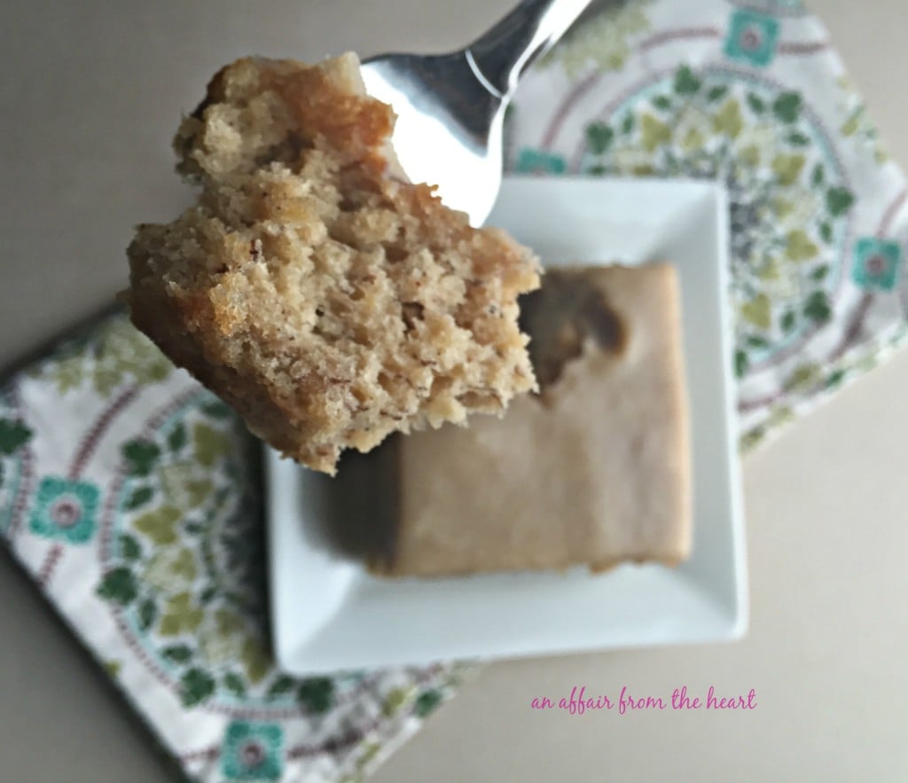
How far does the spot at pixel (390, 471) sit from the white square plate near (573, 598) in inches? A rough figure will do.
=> 3 inches
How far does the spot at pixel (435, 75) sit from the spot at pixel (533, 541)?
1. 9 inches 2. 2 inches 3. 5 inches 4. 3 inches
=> 3
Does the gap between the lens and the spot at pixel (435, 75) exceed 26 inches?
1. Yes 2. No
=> 2
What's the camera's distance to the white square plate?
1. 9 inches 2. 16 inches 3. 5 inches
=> 2
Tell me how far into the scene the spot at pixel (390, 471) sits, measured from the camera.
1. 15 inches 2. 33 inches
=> 1
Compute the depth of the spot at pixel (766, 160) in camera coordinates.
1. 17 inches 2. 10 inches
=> 1
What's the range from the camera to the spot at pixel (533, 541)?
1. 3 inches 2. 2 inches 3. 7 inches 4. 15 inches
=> 4
